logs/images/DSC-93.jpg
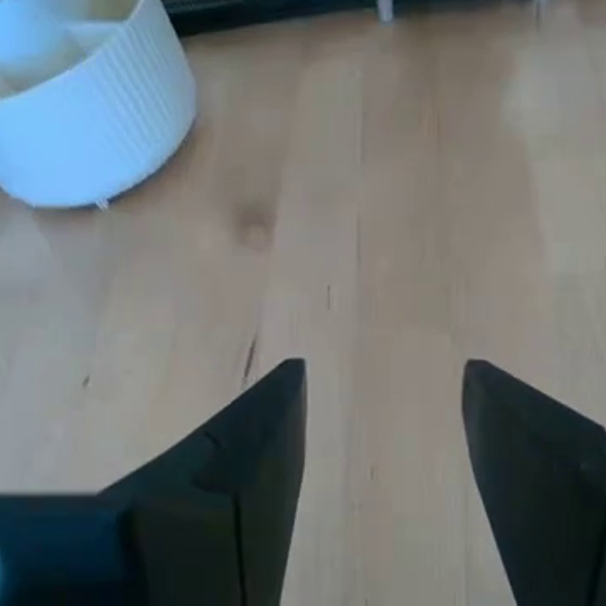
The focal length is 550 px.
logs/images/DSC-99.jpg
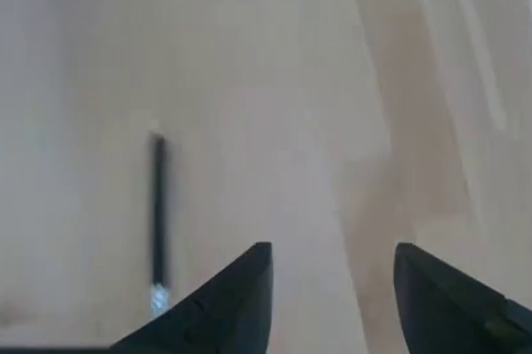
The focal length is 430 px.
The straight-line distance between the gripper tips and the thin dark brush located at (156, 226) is 152 millimeters.
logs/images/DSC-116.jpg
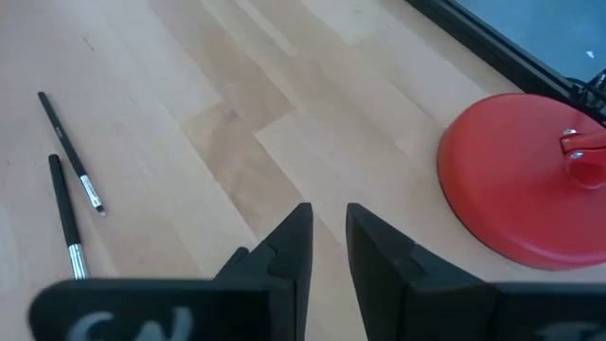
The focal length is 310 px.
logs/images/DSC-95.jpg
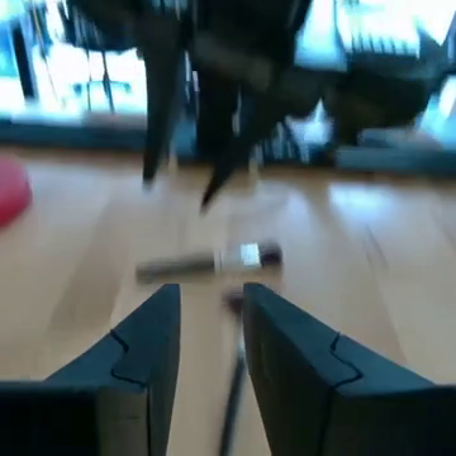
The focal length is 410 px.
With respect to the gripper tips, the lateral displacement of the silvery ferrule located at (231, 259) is 43 millimeters to the right.
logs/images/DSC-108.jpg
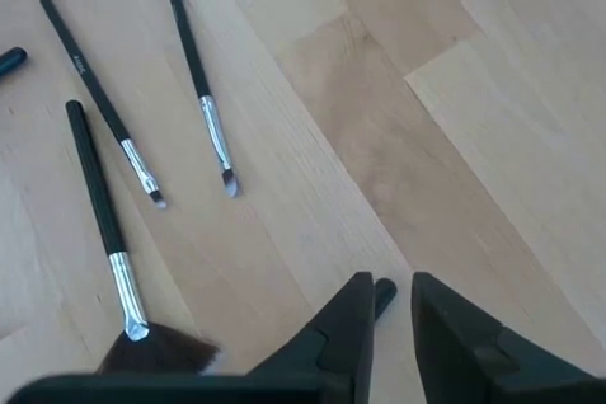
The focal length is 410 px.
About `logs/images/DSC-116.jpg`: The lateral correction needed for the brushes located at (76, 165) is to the left.
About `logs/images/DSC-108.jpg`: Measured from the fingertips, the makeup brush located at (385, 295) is 65 millimeters away.
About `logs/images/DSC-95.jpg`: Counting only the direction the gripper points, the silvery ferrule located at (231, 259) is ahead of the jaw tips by 274 millimeters.
